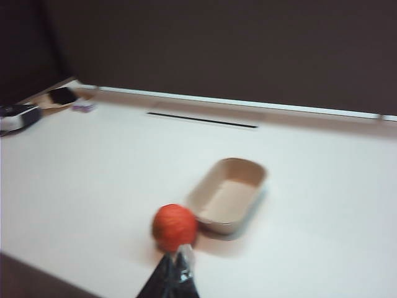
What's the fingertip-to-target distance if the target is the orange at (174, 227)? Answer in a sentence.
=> Measured at the fingertips, my distance to the orange at (174, 227) is 357 mm.
